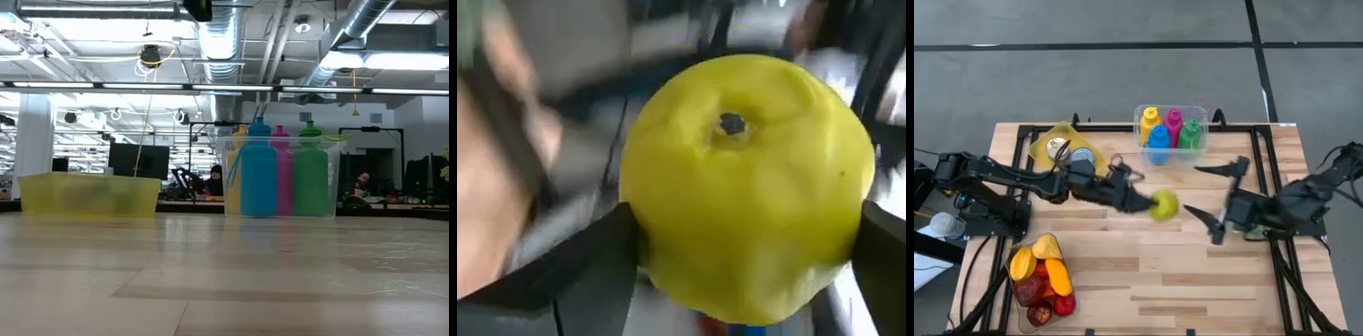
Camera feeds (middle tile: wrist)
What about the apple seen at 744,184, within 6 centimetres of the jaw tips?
Yes.

